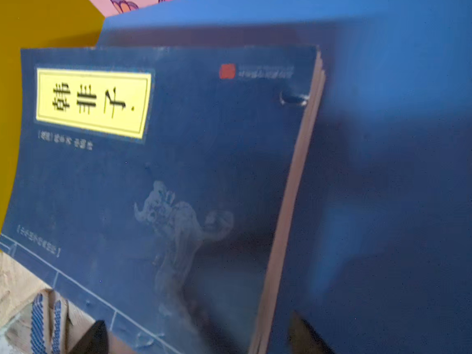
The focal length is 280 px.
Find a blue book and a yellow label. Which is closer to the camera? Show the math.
Blue book: pixel (167, 137), depth ≈ 13.2 cm
Yellow label: pixel (99, 101), depth ≈ 15.8 cm
Compare the depths: 13.2 < 15.8
Answer: blue book
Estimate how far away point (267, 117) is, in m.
0.107
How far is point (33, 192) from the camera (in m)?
0.182
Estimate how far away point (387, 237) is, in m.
0.105
